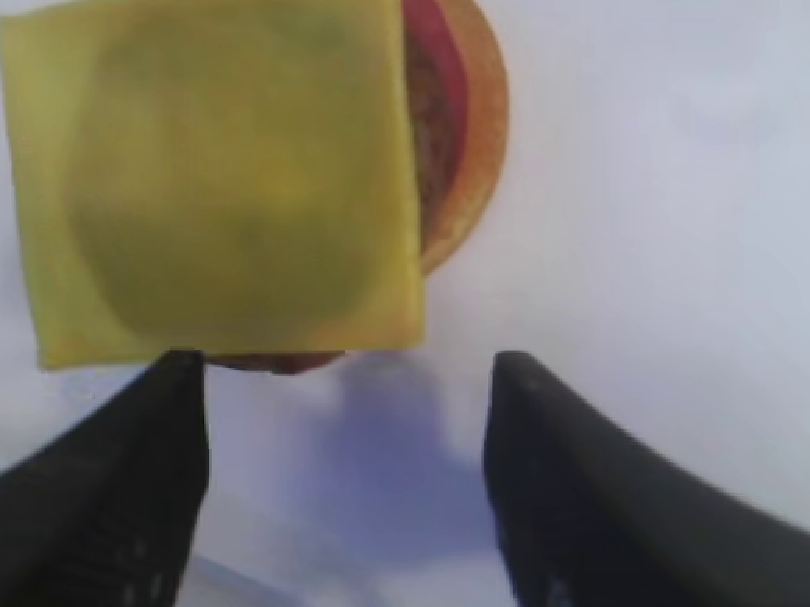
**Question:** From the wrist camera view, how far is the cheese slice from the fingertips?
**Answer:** ~7.3 cm

